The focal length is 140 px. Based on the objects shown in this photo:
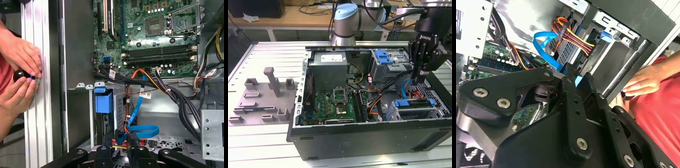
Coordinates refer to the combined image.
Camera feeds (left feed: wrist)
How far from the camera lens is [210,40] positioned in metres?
0.279

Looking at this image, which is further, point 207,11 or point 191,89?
point 191,89

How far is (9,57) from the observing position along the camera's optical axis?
431 millimetres

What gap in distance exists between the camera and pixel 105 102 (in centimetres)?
21.5

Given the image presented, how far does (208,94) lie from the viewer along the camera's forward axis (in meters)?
0.241

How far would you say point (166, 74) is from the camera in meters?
0.316

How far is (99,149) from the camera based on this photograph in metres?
0.114

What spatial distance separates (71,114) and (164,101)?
216 mm

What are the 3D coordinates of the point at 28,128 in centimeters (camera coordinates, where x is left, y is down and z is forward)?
(29.1, 15.1, 48.7)

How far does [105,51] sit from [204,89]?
9.31 inches

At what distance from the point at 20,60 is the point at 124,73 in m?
0.327

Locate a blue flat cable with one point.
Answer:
(147, 134)

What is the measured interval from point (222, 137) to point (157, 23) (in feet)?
0.853

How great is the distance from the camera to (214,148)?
16.4 cm

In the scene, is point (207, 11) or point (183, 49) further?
point (183, 49)

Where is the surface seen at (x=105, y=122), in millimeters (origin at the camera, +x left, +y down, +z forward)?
(9, 59, 221)

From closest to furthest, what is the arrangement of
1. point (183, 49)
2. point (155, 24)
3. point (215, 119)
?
point (215, 119), point (183, 49), point (155, 24)

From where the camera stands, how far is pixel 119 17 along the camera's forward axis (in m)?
0.317
